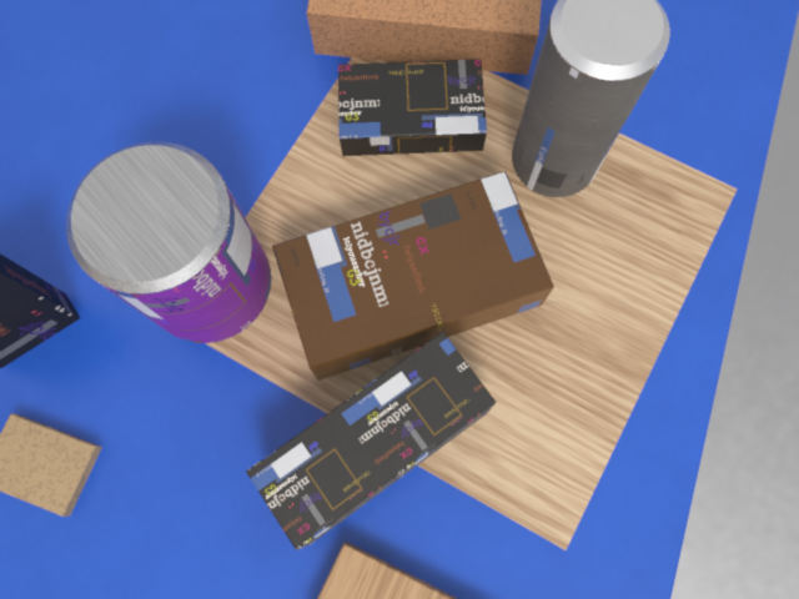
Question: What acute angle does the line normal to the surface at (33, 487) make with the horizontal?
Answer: 90 degrees.

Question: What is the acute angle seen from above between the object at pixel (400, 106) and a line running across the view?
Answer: 2 degrees.

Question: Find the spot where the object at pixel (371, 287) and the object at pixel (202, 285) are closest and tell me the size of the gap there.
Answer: 0.7 centimeters.

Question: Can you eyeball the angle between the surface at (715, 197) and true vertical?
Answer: 90 degrees.

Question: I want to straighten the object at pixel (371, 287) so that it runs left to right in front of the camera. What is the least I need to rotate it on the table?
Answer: 19 degrees.

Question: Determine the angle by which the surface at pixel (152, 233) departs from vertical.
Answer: 90 degrees.

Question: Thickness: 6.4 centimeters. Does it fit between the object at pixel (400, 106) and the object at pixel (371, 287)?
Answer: Nope.

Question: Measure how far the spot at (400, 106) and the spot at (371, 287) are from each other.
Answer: 11.9 centimeters.

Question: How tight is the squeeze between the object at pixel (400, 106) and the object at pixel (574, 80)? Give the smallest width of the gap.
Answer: 1.8 centimeters.

